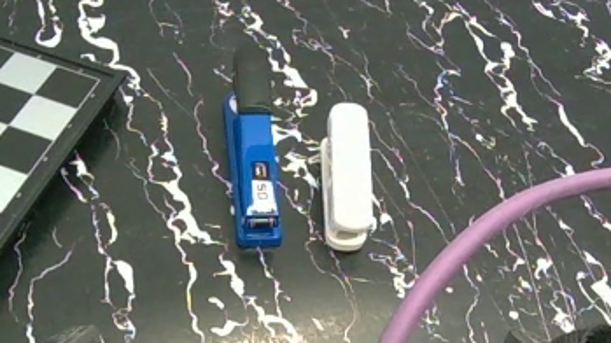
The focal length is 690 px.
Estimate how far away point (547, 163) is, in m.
0.582
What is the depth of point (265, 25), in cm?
62.7
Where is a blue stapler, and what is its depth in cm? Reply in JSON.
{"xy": [254, 174], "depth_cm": 47.6}
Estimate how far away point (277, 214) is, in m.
0.471
